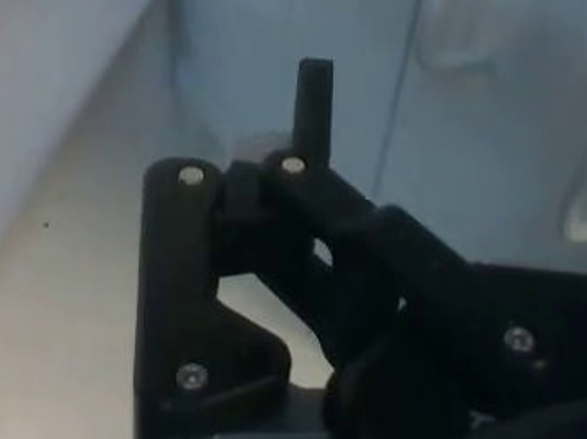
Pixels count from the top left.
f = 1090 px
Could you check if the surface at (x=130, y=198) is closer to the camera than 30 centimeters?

No.

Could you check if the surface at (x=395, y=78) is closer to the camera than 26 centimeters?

No.

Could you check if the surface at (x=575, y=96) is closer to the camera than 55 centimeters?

Yes.

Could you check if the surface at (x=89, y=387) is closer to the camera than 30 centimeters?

No.

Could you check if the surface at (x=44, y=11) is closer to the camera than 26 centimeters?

No.

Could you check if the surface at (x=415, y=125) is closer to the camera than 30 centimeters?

No.

